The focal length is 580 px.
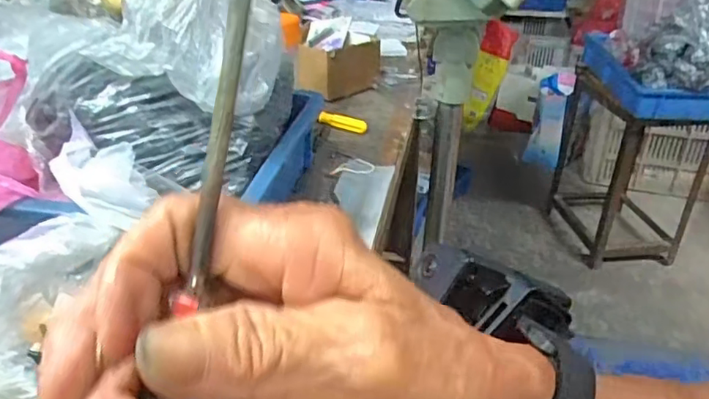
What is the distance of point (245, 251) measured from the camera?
0.15 metres

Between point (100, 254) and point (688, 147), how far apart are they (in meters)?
1.92

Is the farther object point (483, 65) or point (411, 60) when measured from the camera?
point (483, 65)

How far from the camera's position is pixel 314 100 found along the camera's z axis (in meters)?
0.64

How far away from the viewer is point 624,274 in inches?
62.94

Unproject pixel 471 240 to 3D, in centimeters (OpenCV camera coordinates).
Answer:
(34.6, 12.0, 172.8)

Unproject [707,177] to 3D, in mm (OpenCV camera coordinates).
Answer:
(1096, -67, 1814)

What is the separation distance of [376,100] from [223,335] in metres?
0.71

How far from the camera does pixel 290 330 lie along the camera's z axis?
144 millimetres

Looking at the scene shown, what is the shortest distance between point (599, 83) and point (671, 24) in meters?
0.27

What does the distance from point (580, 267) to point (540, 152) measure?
58.1 cm

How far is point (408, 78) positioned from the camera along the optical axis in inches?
35.71

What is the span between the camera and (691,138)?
1.81 metres

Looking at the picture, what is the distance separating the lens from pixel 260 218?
15.6 centimetres

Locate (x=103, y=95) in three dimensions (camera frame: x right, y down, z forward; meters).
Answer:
(-0.197, -0.081, 0.458)

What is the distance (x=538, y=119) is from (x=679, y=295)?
0.76 meters

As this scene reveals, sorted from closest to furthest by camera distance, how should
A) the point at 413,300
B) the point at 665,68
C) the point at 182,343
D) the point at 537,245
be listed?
the point at 182,343 < the point at 413,300 < the point at 665,68 < the point at 537,245

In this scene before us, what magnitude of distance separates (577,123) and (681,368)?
1.06 m

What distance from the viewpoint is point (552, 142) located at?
2063mm

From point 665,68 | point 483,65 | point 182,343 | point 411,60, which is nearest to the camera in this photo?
point 182,343

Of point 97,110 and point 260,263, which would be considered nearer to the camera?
point 260,263

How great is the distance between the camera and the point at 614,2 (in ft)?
7.44

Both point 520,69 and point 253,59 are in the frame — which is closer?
point 253,59
